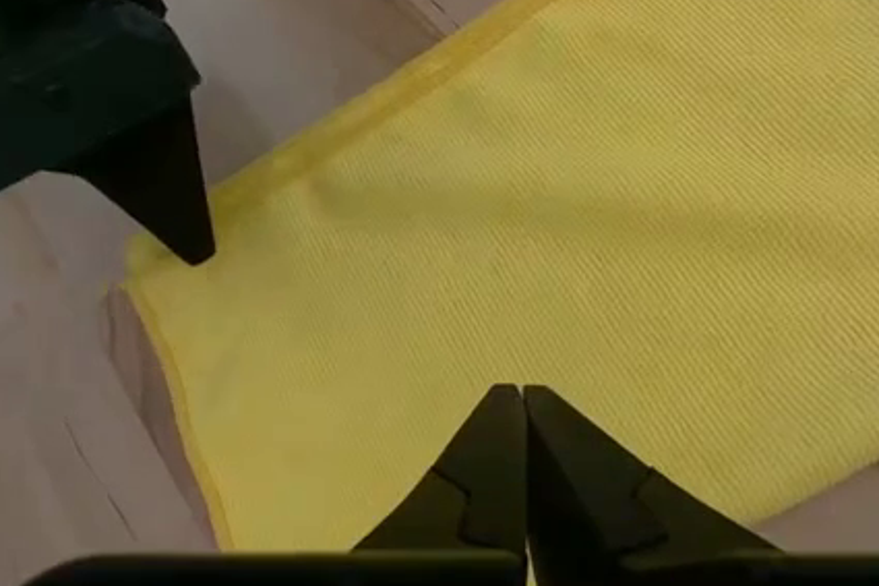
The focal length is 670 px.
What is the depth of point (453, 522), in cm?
6.3
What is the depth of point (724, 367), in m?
0.20
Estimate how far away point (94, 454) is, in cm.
26.4
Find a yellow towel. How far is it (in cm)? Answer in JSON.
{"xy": [731, 197], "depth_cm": 21.3}
